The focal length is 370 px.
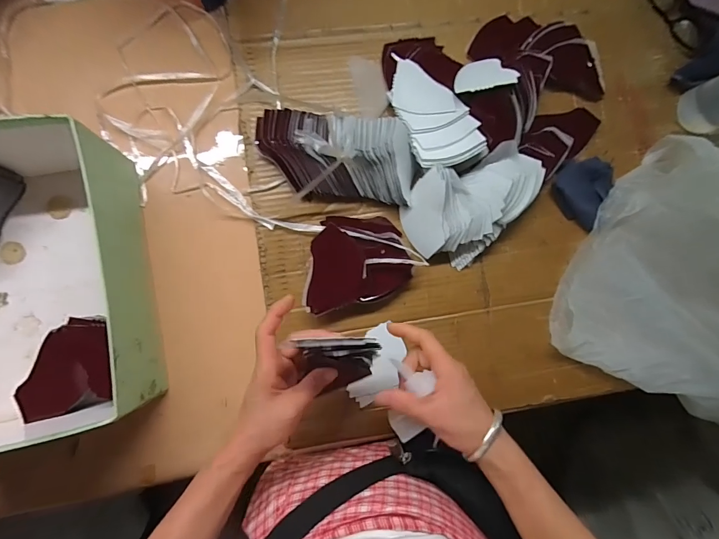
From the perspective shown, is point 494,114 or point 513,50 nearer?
point 494,114

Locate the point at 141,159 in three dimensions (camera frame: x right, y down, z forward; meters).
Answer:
(-0.279, -0.141, 0.472)

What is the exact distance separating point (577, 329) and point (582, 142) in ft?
0.845

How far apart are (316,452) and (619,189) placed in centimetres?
52.1

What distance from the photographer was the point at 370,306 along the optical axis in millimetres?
471

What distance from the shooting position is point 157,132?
18.71 inches

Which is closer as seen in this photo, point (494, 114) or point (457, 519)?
point (457, 519)

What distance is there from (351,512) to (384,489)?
0.145 ft

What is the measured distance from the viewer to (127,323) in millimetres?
371

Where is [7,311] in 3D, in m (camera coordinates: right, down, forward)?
(-0.423, 0.051, 0.444)

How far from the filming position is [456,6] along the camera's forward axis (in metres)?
0.513

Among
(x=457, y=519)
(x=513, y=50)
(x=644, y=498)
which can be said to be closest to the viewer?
(x=457, y=519)

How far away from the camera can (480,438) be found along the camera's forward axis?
1.109 ft

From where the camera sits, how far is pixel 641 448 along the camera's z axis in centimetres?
107.9

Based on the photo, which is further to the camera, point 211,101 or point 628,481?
point 628,481

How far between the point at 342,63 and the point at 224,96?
0.534 feet

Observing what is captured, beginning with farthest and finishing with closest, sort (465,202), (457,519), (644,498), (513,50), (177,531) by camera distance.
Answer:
(644,498)
(513,50)
(465,202)
(457,519)
(177,531)

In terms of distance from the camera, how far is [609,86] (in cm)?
52.7

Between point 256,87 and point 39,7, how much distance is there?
284 millimetres

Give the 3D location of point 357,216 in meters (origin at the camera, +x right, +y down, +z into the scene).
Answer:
(-0.003, -0.070, 0.490)

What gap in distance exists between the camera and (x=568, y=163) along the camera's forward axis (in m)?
0.503

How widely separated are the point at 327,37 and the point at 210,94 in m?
0.175

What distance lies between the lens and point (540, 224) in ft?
1.664
